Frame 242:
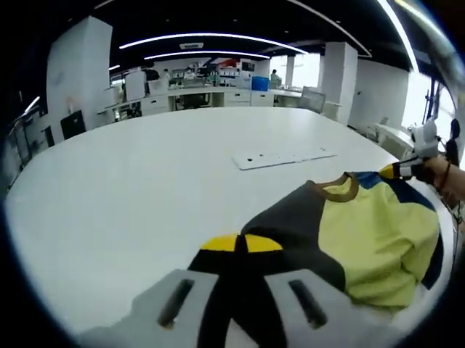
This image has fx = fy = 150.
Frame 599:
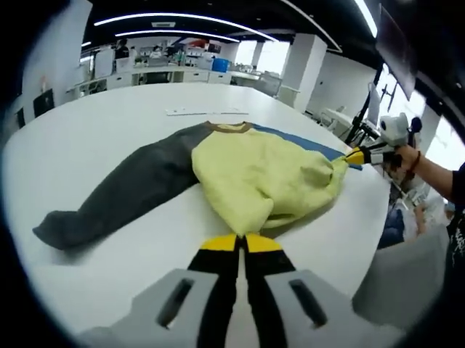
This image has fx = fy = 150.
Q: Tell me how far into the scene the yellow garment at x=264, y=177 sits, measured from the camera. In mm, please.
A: 188 millimetres
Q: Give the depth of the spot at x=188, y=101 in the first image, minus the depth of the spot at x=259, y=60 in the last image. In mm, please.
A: -2417 millimetres
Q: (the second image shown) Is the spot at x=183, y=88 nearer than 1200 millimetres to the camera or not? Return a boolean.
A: true
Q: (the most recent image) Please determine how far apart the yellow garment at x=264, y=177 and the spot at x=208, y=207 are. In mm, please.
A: 86 millimetres
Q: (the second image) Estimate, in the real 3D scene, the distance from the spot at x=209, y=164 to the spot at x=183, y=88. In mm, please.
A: 730 millimetres
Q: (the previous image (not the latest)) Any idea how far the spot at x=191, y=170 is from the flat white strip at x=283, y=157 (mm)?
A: 204 millimetres
